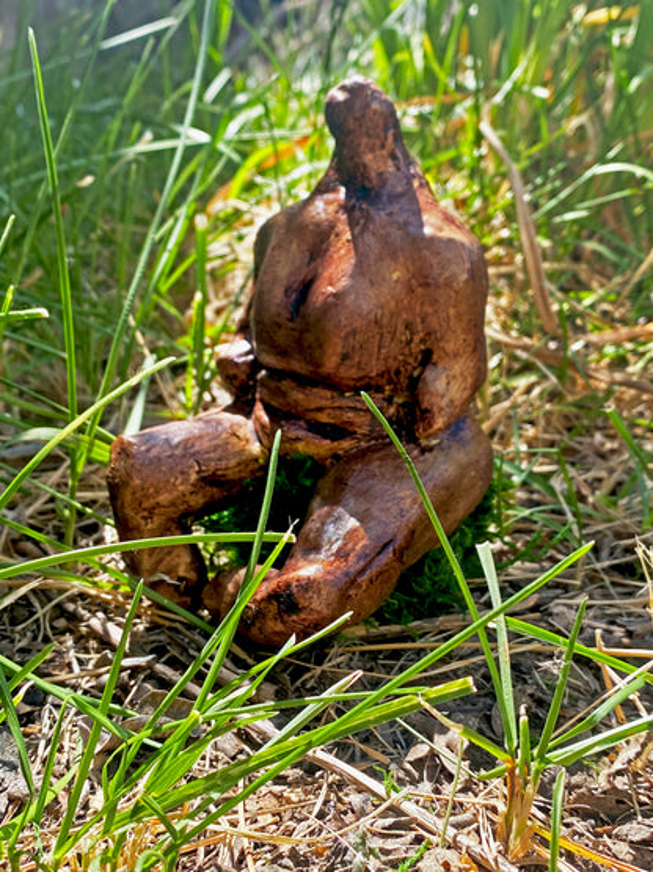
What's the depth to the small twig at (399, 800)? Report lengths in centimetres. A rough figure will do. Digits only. 30
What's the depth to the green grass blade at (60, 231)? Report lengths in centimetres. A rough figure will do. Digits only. 34
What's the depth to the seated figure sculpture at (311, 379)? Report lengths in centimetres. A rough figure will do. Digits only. 35
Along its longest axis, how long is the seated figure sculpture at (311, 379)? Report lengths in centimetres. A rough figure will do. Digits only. 13
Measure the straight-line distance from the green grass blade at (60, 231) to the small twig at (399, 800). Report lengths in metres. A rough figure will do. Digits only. 0.15
